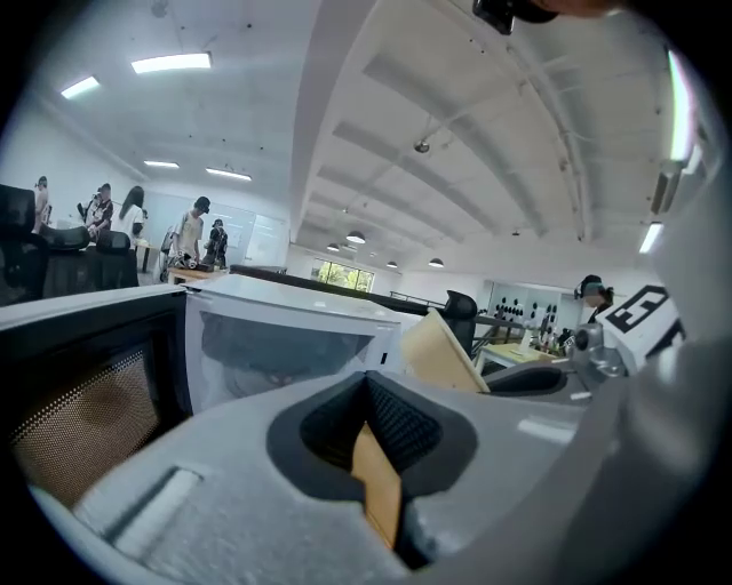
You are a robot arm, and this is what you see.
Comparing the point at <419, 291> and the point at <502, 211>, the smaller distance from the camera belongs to the point at <502, 211>.
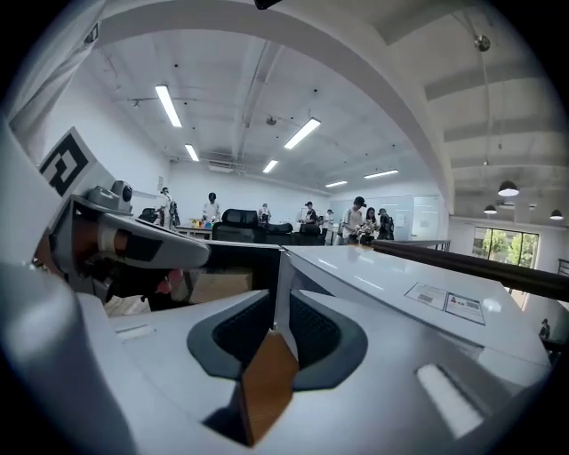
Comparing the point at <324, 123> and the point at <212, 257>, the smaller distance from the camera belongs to the point at <212, 257>.
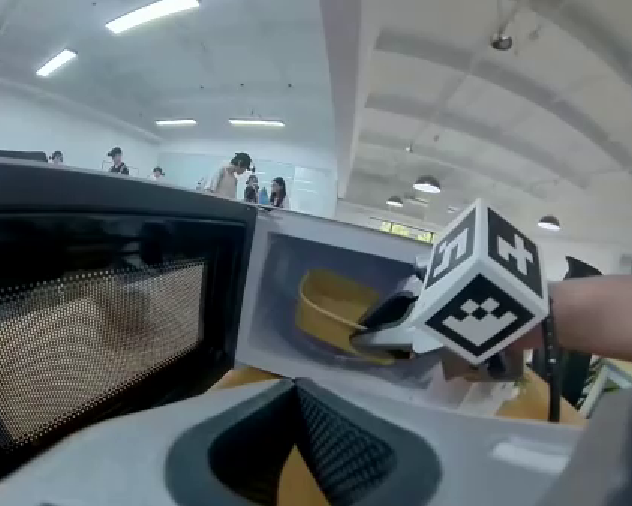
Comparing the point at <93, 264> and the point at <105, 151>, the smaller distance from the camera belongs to the point at <93, 264>.
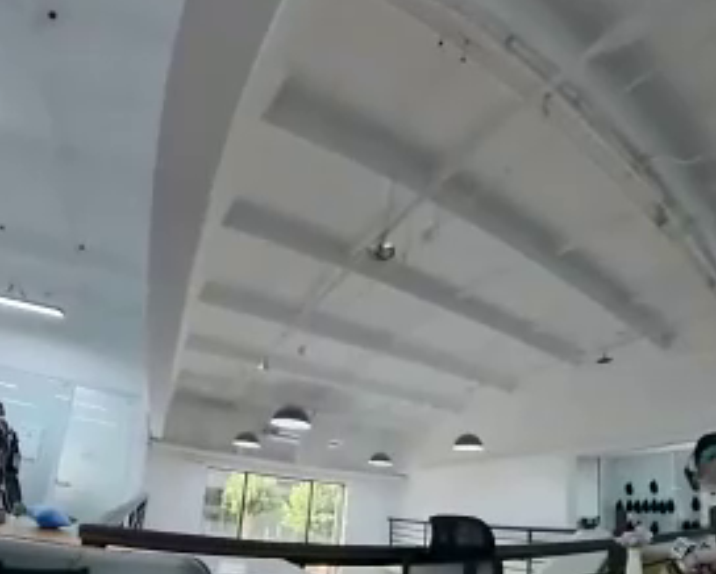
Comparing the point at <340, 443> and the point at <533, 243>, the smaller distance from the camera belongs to the point at <533, 243>.
